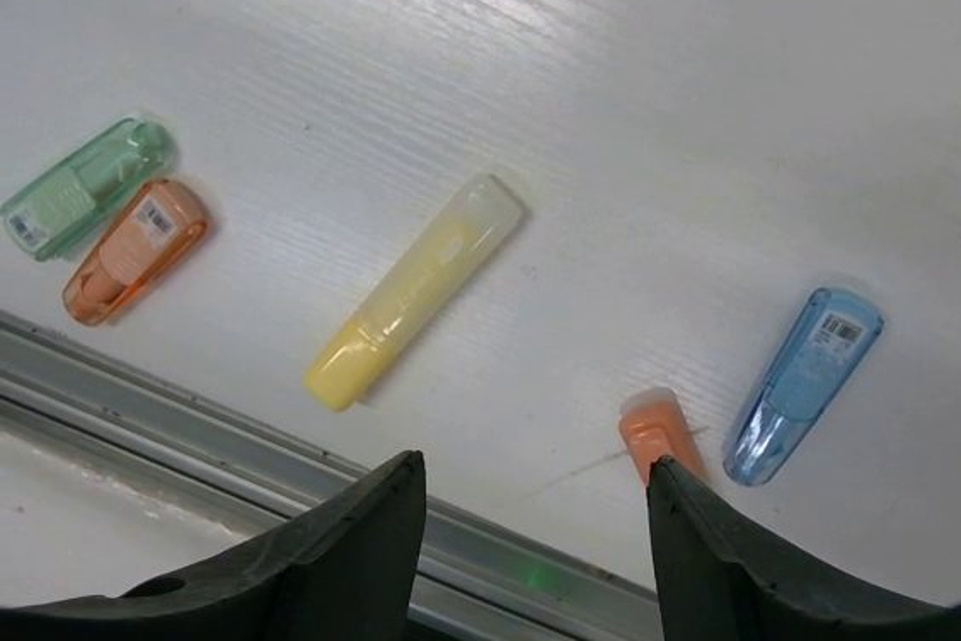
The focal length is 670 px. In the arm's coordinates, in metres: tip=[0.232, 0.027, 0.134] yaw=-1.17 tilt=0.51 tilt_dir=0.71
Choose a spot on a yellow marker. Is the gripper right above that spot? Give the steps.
Yellow marker: at (483, 212)
Spot straight below the gripper: (600, 313)
Offset right in the image ≈ -0.043 m
Offset up in the image ≈ 0.039 m
Image right, in the arm's axes = (cos(yaw), sin(yaw)) = (cos(-1.17), sin(-1.17)) = (0.390, -0.921)
Image up, in the arm's axes = (-sin(yaw), cos(yaw)) = (0.921, 0.390)
Move = offset right × image right + offset up × image up = -0.043 × (0.390, -0.921) + 0.039 × (0.921, 0.390) = (0.019, 0.055) m
New position = tip + move = (0.232, 0.027) + (0.019, 0.055) = (0.251, 0.082) m
Length of the move = √(0.019² + 0.055²) = 0.058 m
Lined up (within 0.02 m)? 0.058 ≥ 0.02, so no
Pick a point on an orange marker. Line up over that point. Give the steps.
Orange marker: at (653, 425)
Spot straight below the gripper: (600, 313)
Offset right in the image ≈ 0.023 m
Offset up in the image ≈ -0.040 m
Image right, in the arm's axes = (cos(yaw), sin(yaw)) = (cos(-1.17), sin(-1.17)) = (0.390, -0.921)
Image up, in the arm's axes = (-sin(yaw), cos(yaw)) = (0.921, 0.390)
Move = offset right × image right + offset up × image up = 0.023 × (0.390, -0.921) + (-0.040) × (0.921, 0.390) = (-0.028, -0.037) m
New position = tip + move = (0.232, 0.027) + (-0.028, -0.037) = (0.204, -0.010) m
Length of the move = √((-0.028)² + (-0.037)²) = 0.046 m
Lined up already (within 0.02 m)? 0.046 ≥ 0.02, so no
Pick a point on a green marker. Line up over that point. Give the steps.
Green marker: at (70, 200)
Spot straight below the gripper: (600, 313)
Offset right in the image ≈ -0.214 m
Offset up in the image ≈ 0.041 m
Image right, in the arm's axes = (cos(yaw), sin(yaw)) = (cos(-1.17), sin(-1.17)) = (0.390, -0.921)
Image up, in the arm's axes = (-sin(yaw), cos(yaw)) = (0.921, 0.390)
Move = offset right × image right + offset up × image up = -0.214 × (0.390, -0.921) + 0.041 × (0.921, 0.390) = (-0.046, 0.213) m
New position = tip + move = (0.232, 0.027) + (-0.046, 0.213) = (0.186, 0.240) m
Length of the move = √((-0.046)² + 0.213²) = 0.218 m
Lined up already (within 0.02 m)? 0.218 ≥ 0.02, so no
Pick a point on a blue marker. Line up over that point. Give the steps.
Blue marker: at (839, 326)
Spot straight below the gripper: (600, 313)
Offset right in the image ≈ 0.085 m
Offset up in the image ≈ 0.004 m
Image right, in the arm's axes = (cos(yaw), sin(yaw)) = (cos(-1.17), sin(-1.17)) = (0.390, -0.921)
Image up, in the arm's axes = (-sin(yaw), cos(yaw)) = (0.921, 0.390)
Move = offset right × image right + offset up × image up = 0.085 × (0.390, -0.921) + 0.004 × (0.921, 0.390) = (0.037, -0.077) m
New position = tip + move = (0.232, 0.027) + (0.037, -0.077) = (0.269, -0.050) m
Length of the move = √(0.037² + (-0.077)²) = 0.085 m
Lined up already (within 0.02 m)? 0.085 ≥ 0.02, so no
